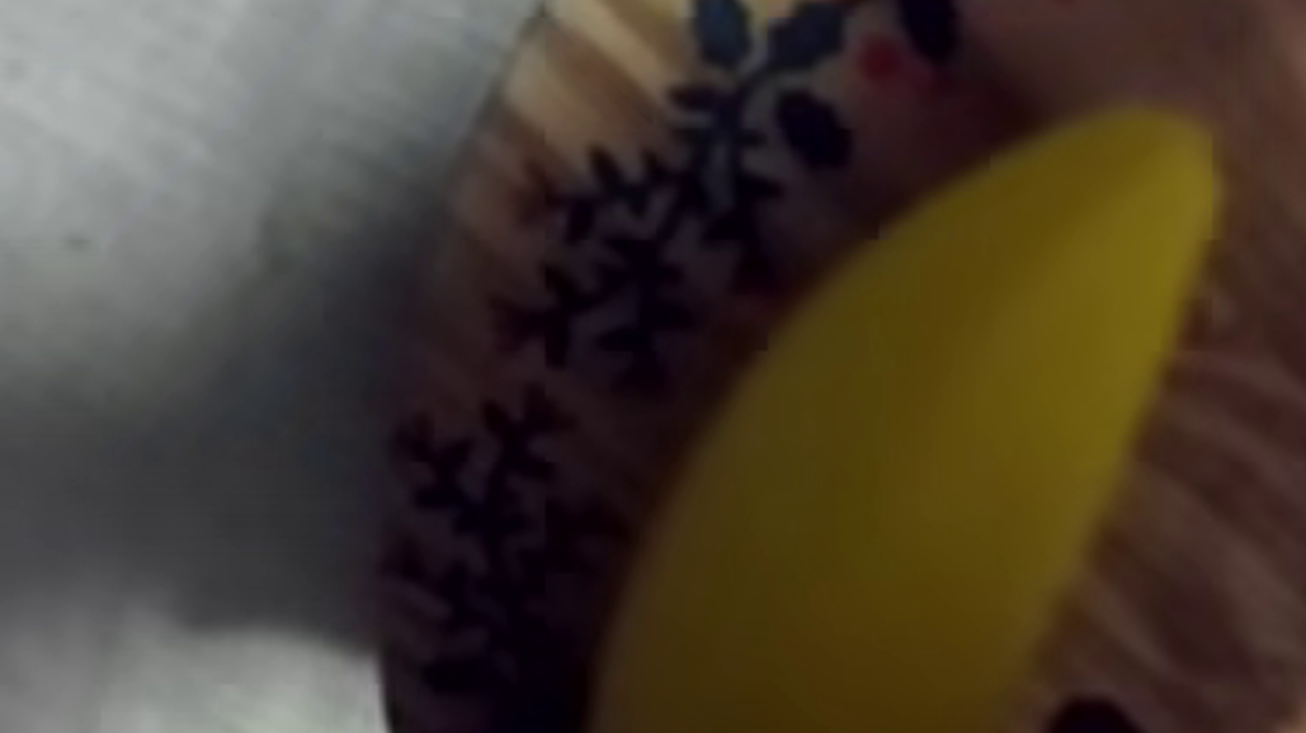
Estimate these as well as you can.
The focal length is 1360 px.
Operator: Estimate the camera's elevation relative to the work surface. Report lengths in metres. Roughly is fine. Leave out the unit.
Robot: 0.12
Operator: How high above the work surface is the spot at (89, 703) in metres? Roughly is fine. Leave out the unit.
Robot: 0.00
